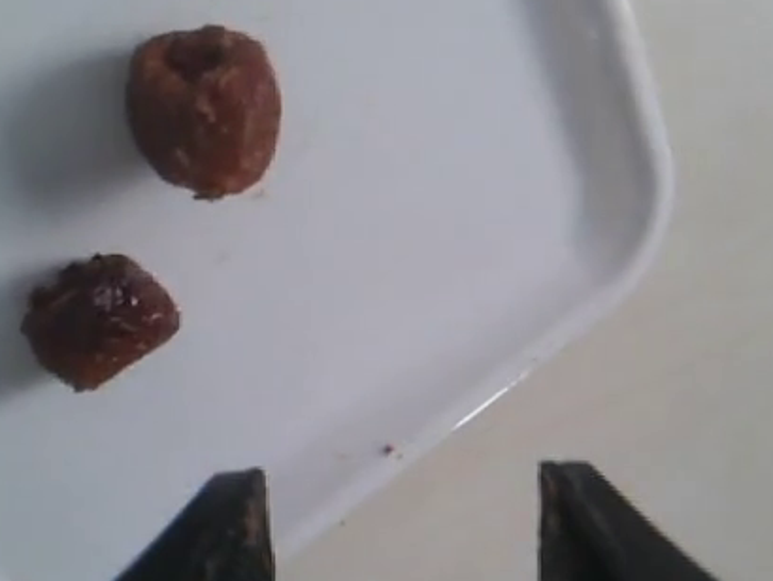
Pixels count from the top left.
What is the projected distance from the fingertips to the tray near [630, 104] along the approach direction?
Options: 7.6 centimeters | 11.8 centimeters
11.8 centimeters
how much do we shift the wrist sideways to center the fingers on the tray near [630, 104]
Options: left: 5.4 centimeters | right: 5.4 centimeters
right: 5.4 centimeters
